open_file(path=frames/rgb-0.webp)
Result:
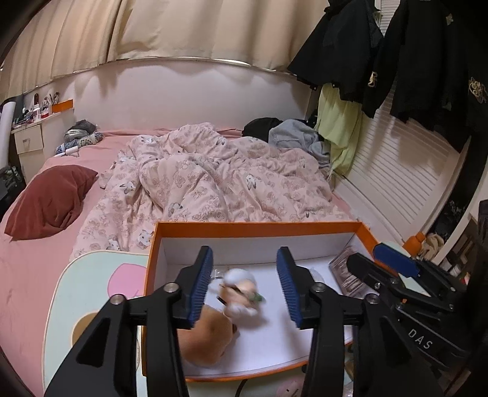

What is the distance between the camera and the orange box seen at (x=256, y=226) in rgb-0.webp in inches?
Approximately 7.3 in
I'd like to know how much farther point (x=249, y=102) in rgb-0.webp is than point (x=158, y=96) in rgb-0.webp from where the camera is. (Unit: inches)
Approximately 6.6 in
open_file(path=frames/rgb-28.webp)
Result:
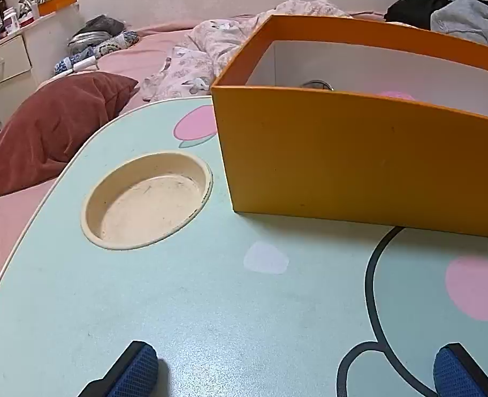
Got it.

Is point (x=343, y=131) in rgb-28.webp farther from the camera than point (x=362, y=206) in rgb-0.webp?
No
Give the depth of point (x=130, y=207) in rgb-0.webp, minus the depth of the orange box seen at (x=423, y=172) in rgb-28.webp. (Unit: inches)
16.6 in
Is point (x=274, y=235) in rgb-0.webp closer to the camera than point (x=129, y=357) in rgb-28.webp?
No
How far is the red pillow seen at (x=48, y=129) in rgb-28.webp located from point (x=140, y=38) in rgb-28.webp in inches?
Approximately 34.4 in
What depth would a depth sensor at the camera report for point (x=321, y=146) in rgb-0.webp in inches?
Approximately 41.6 in
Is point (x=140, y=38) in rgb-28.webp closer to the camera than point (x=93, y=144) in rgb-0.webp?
No
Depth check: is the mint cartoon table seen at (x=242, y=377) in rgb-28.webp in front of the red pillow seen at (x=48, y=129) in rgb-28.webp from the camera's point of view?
Yes
